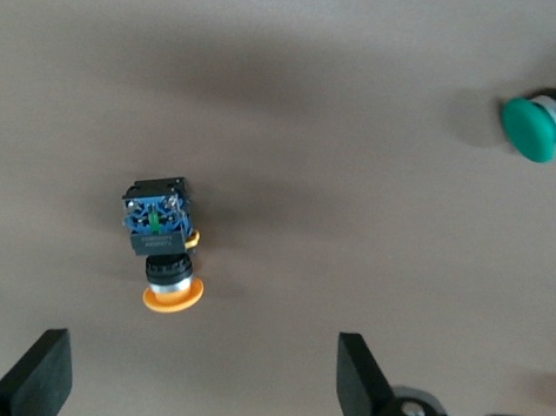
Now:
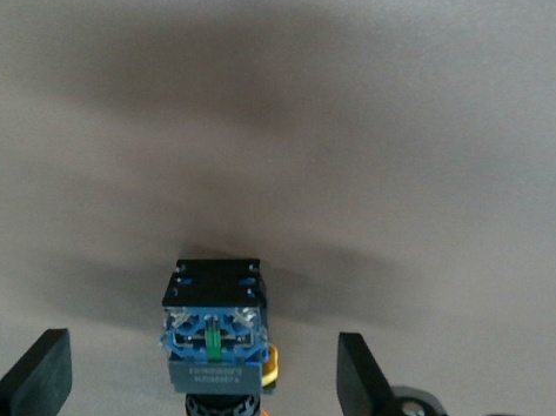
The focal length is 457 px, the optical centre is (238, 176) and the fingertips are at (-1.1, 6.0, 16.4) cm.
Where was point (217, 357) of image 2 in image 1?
[157, 230]
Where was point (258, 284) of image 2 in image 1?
[178, 187]
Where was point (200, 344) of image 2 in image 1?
[146, 222]
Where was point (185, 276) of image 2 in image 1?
[137, 186]
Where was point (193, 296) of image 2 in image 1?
[139, 193]
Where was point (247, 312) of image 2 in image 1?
[171, 200]
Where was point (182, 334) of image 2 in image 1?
[136, 217]
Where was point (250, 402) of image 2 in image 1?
[183, 262]
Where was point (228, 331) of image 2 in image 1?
[162, 213]
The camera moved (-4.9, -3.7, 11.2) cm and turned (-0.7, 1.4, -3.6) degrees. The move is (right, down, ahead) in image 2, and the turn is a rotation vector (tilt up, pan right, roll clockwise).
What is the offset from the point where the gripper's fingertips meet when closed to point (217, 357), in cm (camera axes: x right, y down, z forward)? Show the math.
Same point in image 1: (157, 230)
Lens distortion: small
With the camera's turn undone = (157, 230) rotated by (0.7, -1.4, 3.6) degrees = (142, 219)
Shift in y = 219 - 357 = -138 px
Pixels from centre = 219 - 176 = 43 px
Depth = (focal length × move down - pixels from centre × move ahead) / shift = (457 × (-3.7) - 43 × 11.2) / (-138) = (-1690.9 - 481.6) / (-138) = -2172.5 / (-138) = 15.7 cm
Right of the camera = (x - centre x) × depth / focal length = (217 - 238) × 15.7 / 457 = -0.7 cm
Down from the camera = (y - centre y) × depth / focal length = (357 - 176) × 15.7 / 457 = 6.2 cm
Offset = (right, down, depth) - fingertips = (-0.7, 6.2, 15.7) - (-1.1, 6.0, 16.4) = (0.4, 0.2, -0.7) cm
Between the fingers? yes
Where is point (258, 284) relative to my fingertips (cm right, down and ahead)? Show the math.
Same point in image 1: (178, 187)
Lens distortion: small
With the camera's turn undone = (178, 187) rotated by (0.7, -1.4, 3.6) degrees = (166, 177)
Shift in y = 177 - 284 = -107 px
Pixels from centre = 177 - 176 = 1 px
Depth = (focal length × move down - pixels from centre × move ahead) / shift = (457 × (-3.7) - 1 × 11.2) / (-107) = (-1690.9 - 11.2) / (-107) = -1702.1 / (-107) = 15.9 cm
Right of the camera = (x - centre x) × depth / focal length = (258 - 238) × 15.9 / 457 = 0.7 cm
Down from the camera = (y - centre y) × depth / focal length = (284 - 176) × 15.9 / 457 = 3.8 cm
Offset = (right, down, depth) - fingertips = (0.7, 3.8, 15.9) - (-1.1, 6.0, 16.4) = (1.8, -2.2, -0.5) cm
Between the fingers? no
